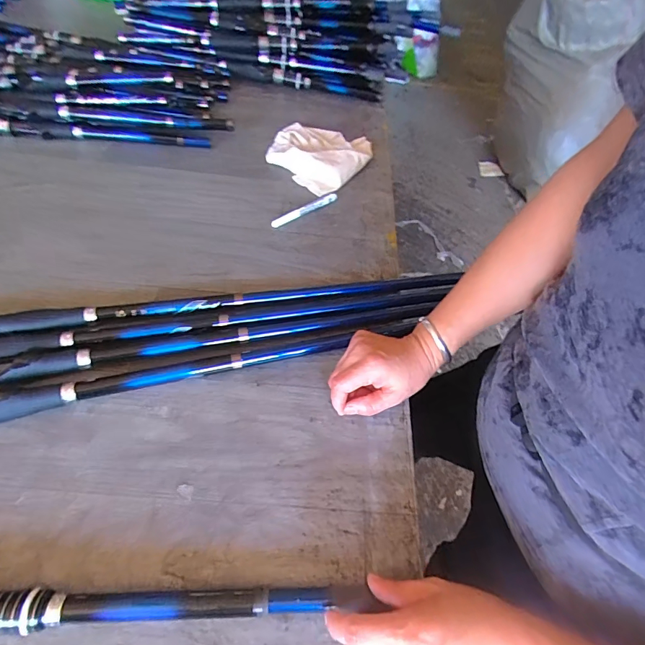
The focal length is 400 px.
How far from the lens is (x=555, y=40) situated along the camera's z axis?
5.650 ft

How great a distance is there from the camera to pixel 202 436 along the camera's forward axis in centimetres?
41.4

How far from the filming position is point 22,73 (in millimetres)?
664

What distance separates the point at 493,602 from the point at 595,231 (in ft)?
0.870

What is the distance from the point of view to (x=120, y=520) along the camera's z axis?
361 mm

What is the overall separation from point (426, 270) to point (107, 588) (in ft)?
5.072

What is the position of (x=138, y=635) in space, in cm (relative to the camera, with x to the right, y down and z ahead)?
(-14.4, 24.5, 31.6)

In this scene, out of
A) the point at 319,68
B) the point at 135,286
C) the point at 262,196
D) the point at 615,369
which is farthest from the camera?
the point at 319,68

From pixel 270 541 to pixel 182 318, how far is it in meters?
0.260

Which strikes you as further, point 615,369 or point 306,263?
point 306,263

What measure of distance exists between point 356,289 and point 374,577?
1.054ft

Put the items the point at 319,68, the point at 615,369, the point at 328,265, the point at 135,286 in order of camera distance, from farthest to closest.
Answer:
1. the point at 319,68
2. the point at 328,265
3. the point at 135,286
4. the point at 615,369

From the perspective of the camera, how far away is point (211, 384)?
17.56 inches

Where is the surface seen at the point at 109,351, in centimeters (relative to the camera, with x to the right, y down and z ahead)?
(-23.4, 3.2, 44.1)

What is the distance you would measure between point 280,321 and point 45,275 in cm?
30.9

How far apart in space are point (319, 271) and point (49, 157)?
0.479 m

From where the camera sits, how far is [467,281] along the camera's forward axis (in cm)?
41.8

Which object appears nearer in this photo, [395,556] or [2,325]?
[395,556]

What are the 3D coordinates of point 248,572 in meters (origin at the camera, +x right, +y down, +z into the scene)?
(-0.064, 0.216, 0.348)

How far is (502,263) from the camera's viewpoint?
0.389 metres

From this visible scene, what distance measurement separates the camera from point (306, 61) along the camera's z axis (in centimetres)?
82.6

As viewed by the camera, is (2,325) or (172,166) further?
(172,166)

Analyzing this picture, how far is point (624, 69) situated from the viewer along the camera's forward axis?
0.269m
